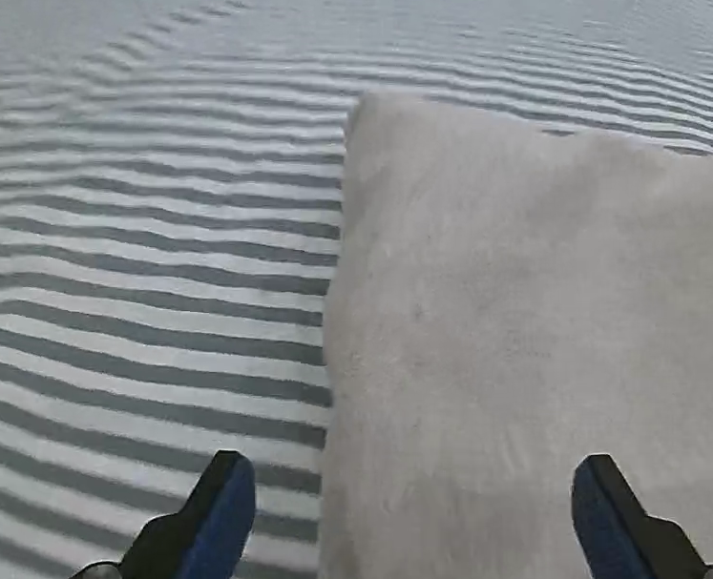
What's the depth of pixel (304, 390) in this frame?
about 21cm
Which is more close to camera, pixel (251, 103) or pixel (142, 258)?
pixel (142, 258)
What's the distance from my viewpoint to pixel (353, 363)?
about 18cm
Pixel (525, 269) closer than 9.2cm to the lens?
no
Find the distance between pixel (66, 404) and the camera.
about 20cm
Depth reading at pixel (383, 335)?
about 19cm
